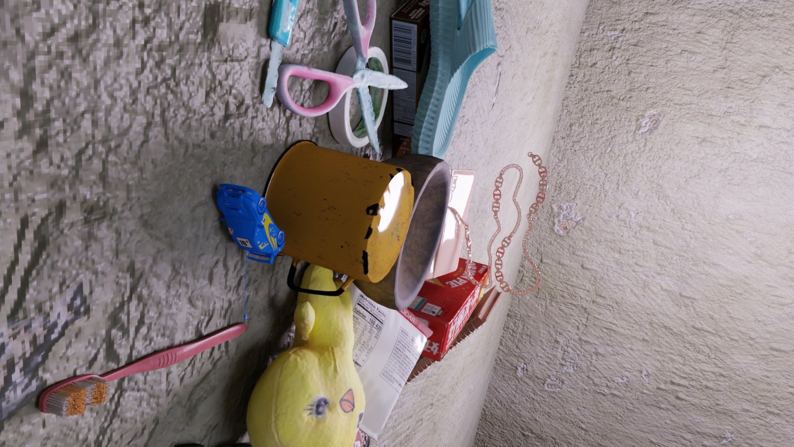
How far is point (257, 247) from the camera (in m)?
0.383
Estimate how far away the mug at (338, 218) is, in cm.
47.0
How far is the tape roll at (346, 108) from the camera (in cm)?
53.0
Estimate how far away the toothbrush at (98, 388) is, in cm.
37.7
